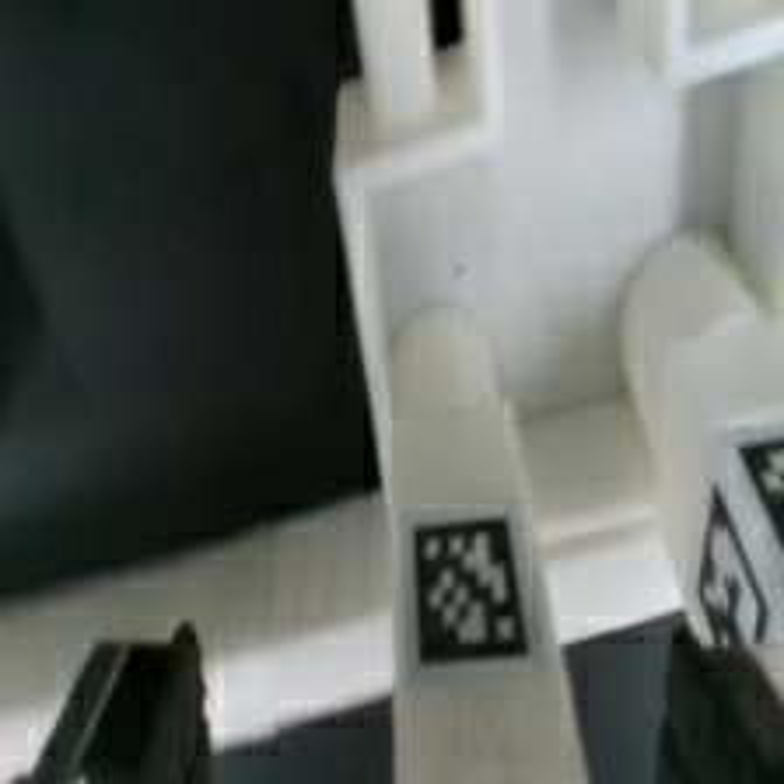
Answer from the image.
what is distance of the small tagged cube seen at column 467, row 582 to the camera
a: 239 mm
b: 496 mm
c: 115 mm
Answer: c
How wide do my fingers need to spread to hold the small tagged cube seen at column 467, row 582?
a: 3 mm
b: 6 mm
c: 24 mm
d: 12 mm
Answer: c
